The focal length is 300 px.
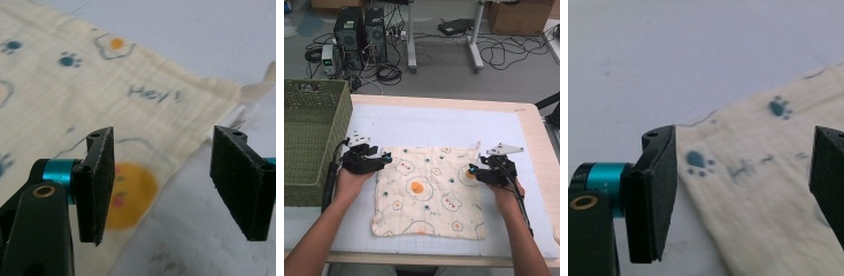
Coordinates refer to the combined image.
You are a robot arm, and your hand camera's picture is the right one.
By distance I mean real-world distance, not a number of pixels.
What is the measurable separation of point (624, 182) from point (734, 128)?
106 millimetres

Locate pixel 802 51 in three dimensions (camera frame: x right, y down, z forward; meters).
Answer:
(0.076, -0.069, 0.232)

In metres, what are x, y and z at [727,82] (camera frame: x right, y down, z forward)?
(0.014, -0.037, 0.195)

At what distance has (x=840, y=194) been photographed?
83 mm

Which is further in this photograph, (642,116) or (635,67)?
(635,67)

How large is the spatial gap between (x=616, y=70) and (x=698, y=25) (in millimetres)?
82

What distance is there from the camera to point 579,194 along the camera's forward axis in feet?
0.234

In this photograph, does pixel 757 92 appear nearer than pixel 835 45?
Yes

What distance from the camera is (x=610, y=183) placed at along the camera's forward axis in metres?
0.077

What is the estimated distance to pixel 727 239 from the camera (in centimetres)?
13.1

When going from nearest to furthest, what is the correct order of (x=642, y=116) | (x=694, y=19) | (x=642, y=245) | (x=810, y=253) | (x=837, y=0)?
(x=642, y=245) → (x=810, y=253) → (x=642, y=116) → (x=694, y=19) → (x=837, y=0)

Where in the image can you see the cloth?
(809,197)

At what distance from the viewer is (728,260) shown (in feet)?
0.412

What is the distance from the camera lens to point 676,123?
6.62 inches

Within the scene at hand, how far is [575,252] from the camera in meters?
0.054

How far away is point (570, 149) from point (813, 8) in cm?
25.1

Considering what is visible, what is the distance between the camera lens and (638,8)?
0.236 metres

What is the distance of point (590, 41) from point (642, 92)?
59 mm
